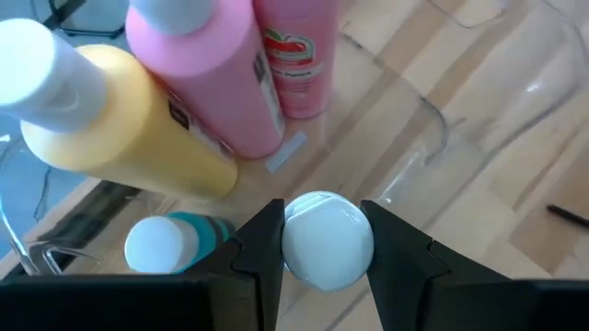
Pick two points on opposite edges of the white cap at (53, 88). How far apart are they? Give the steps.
Real size ~ 2.8 cm
Endpoints: (53, 35), (53, 131)
Apparent size = 131 - 35 = 96 px
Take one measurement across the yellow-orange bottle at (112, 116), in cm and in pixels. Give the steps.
Real size ~ 4.5 cm
Endpoints: (93, 175), (132, 57)
Apparent size = sqrt((132 - 93)**2 + (175 - 57)**2) = 124 px
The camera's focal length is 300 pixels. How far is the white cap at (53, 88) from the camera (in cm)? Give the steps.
Depth = focal length * real size / apparent size = 300 * 2.8 / 96 = 8.8 cm
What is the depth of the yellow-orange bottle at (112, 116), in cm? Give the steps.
Depth = focal length * real size / apparent size = 300 * 4.5 / 124 = 10.9 cm
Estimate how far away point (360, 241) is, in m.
0.085
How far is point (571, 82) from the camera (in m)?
0.239
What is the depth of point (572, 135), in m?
0.230
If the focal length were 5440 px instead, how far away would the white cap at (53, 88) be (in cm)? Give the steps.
Depth = focal length * real size / apparent size = 5440 * 2.8 / 96 = 158.7 cm
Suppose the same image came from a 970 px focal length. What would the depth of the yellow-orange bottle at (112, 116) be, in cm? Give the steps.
Depth = focal length * real size / apparent size = 970 * 4.5 / 124 = 35.2 cm
